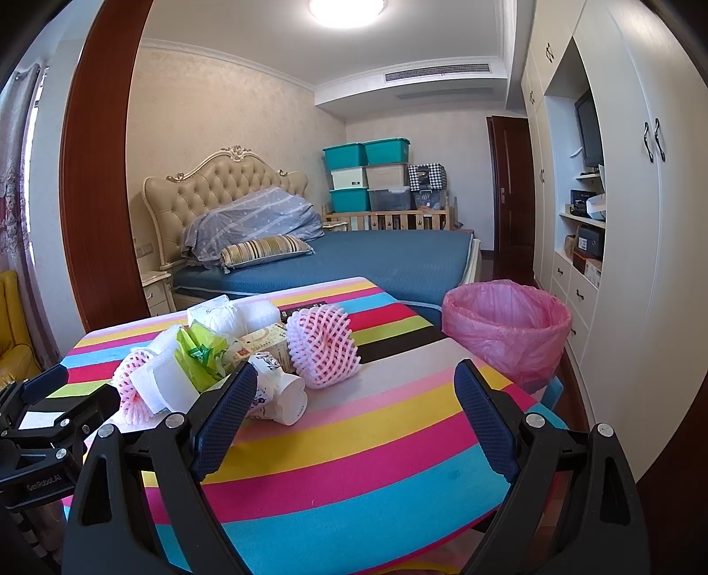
**How far back from the lens is the surface at (x=424, y=366)?**
The depth is 32.6 cm.

**For the log: distance between the surface at (x=485, y=104) and the surface at (x=455, y=281)?**
Somewhere around 374.5 cm.

**Compute the depth of the surface at (x=463, y=196) in camera coordinates.**
It's roughly 377.7 cm from the lens.

**Measure the straight-line distance from the surface at (x=463, y=196) to the surface at (x=424, y=366).**
It's about 409.3 cm.

